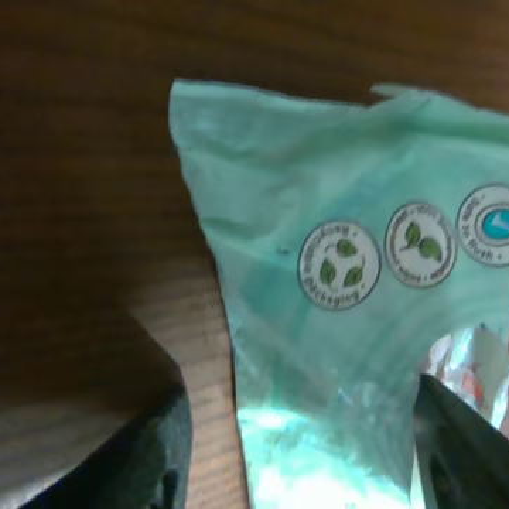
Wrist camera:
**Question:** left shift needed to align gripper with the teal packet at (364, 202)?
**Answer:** no

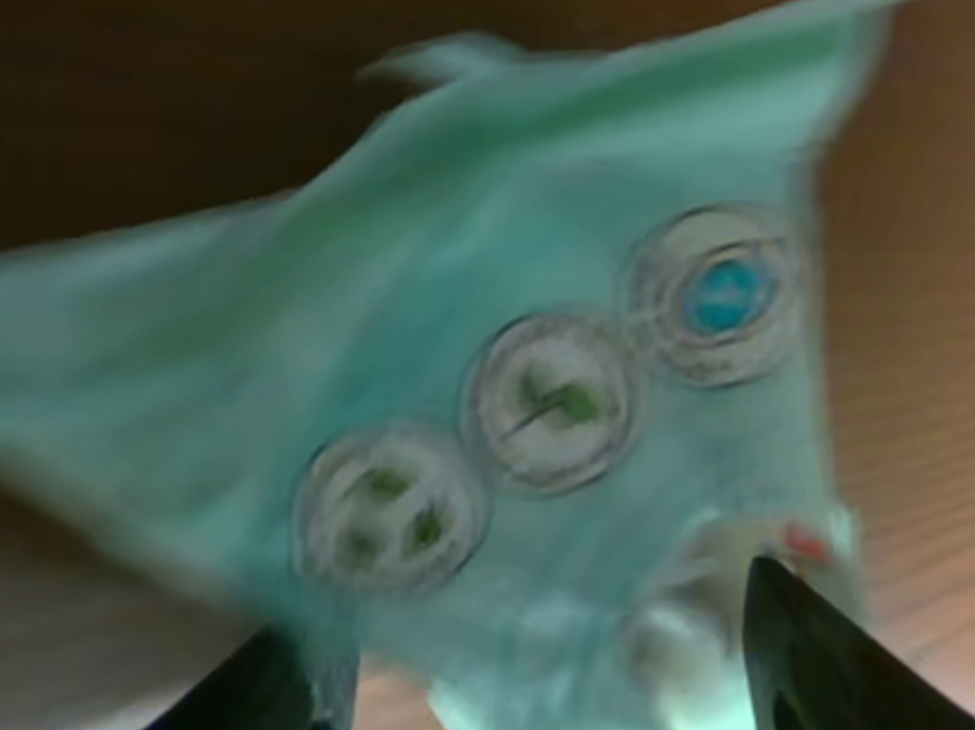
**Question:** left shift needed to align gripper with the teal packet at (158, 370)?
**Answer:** yes

